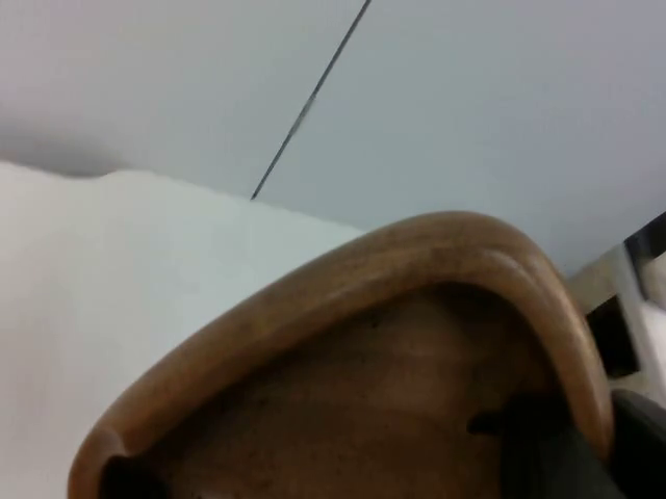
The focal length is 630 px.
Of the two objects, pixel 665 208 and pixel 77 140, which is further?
pixel 665 208

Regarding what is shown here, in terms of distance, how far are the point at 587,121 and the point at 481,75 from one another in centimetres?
12.8

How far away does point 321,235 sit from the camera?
2.116ft

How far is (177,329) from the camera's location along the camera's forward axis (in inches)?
20.00

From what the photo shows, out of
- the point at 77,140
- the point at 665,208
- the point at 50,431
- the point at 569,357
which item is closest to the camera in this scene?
the point at 569,357

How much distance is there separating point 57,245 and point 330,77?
0.253m

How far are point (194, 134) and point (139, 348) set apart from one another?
0.190 meters

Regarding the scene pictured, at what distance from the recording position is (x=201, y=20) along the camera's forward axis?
45.6 centimetres

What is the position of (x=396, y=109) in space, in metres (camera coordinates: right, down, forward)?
(0.056, -0.136, 0.547)

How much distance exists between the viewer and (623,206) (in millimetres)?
706

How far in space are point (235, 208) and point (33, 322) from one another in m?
0.217

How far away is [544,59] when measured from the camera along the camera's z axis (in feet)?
1.695

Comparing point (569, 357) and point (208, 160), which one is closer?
point (569, 357)

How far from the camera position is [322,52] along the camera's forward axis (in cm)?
48.8

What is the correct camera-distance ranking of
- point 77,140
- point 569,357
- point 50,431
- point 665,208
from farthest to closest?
point 665,208 > point 77,140 > point 50,431 > point 569,357

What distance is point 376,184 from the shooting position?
63.0 centimetres

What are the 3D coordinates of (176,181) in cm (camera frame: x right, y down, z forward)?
(-14.5, -8.1, 59.4)

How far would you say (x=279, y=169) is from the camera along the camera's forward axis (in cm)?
59.6

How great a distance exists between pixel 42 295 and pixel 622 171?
1.814ft

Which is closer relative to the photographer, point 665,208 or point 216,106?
point 216,106

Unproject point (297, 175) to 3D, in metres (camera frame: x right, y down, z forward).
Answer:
(-0.033, -0.089, 0.606)

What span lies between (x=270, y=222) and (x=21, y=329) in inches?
9.76

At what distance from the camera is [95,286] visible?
49.7 cm
